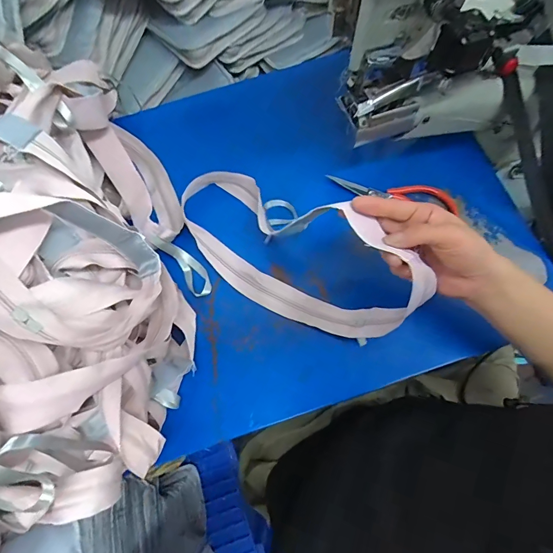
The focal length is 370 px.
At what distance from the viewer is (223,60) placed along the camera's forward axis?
0.77m

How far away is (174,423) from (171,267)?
0.20 m

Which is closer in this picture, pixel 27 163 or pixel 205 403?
pixel 27 163

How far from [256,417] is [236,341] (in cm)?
10.0

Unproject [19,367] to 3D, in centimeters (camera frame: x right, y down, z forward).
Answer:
(-20.0, 7.1, 28.6)

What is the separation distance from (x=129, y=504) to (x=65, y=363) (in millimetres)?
291

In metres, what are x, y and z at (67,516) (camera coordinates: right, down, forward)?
(-0.194, 0.222, 0.340)

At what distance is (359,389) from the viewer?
482 mm

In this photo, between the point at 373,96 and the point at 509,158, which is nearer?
the point at 373,96

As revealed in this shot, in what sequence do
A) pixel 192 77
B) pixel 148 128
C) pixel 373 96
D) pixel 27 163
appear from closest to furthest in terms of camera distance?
pixel 27 163
pixel 373 96
pixel 148 128
pixel 192 77

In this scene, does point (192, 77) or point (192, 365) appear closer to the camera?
point (192, 365)

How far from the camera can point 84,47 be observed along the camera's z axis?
0.64 meters

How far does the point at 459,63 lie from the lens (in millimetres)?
412

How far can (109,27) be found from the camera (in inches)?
25.72

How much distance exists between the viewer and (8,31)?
0.53 metres

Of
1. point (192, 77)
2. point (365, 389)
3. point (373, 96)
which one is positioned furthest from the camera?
point (192, 77)

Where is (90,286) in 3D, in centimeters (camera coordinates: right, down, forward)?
(-17.3, 0.9, 34.2)

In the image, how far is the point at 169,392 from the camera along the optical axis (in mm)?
452

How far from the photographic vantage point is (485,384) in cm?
64.6

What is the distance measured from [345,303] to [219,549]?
2.045 feet

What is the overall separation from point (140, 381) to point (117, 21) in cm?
65.5

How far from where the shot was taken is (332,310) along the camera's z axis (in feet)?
1.65

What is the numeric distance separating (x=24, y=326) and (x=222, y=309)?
24.6 centimetres
